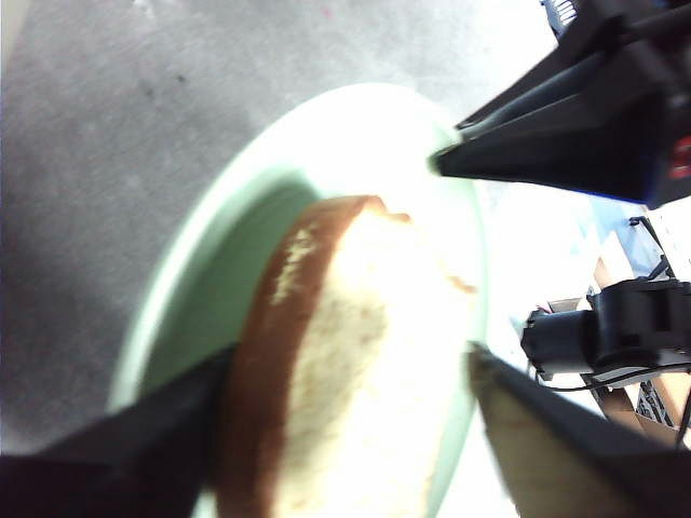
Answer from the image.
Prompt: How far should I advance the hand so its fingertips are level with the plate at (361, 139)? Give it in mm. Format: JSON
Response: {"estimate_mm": 60}

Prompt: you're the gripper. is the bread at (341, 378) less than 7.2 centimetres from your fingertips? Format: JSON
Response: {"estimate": true}

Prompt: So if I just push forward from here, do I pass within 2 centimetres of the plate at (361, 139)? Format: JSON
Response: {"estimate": false}

